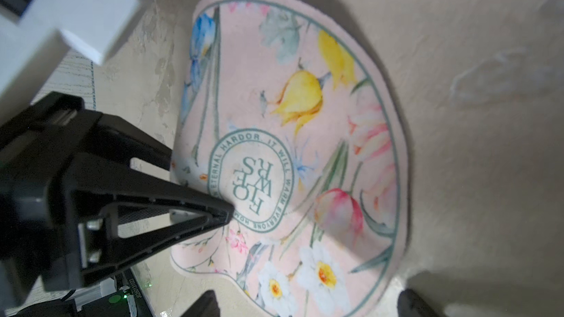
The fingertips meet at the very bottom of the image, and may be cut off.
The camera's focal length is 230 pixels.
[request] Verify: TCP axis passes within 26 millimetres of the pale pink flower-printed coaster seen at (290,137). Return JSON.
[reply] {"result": false}
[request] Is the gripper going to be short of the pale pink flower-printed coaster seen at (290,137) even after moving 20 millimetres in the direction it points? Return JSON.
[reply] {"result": true}
